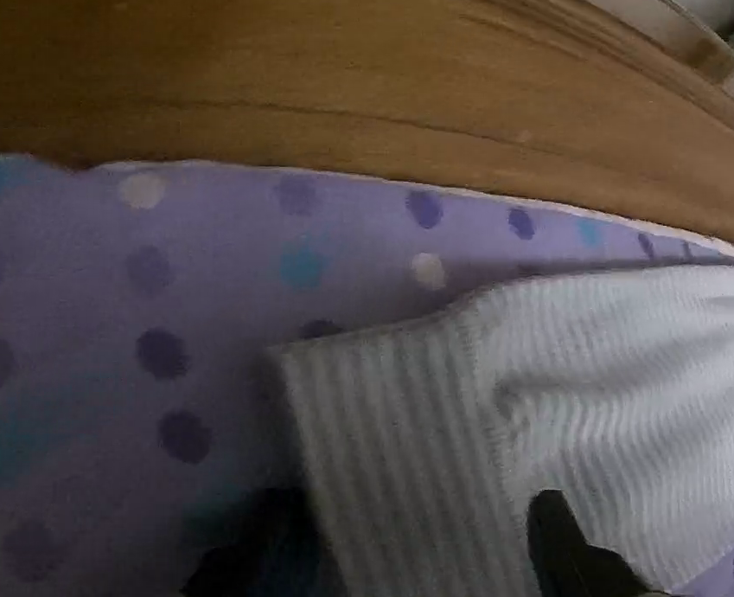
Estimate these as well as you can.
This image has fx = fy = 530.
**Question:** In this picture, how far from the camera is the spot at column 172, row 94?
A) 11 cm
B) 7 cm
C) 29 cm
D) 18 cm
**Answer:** A

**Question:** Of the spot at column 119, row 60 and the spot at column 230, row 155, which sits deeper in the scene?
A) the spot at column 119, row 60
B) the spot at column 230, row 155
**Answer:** B

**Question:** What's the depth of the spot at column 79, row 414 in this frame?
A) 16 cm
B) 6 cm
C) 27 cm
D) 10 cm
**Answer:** D

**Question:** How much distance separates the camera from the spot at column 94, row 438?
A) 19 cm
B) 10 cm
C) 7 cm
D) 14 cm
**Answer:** B

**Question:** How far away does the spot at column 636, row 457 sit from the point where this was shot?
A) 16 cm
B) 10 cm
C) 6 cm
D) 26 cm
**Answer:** A

